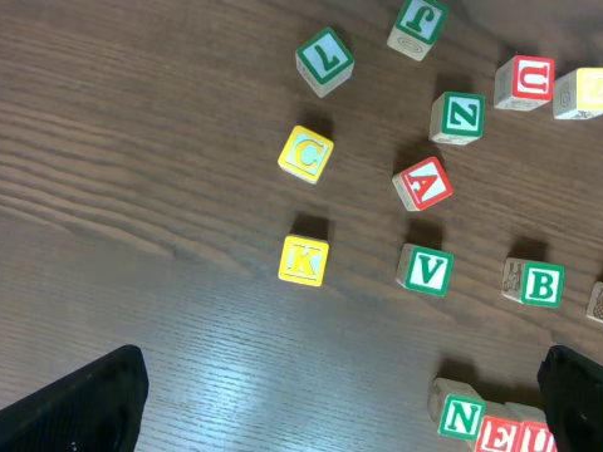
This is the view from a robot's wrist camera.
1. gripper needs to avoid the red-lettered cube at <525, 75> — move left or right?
left
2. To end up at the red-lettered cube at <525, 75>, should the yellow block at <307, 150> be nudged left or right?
right
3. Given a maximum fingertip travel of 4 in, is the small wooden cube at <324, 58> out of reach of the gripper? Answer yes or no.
yes
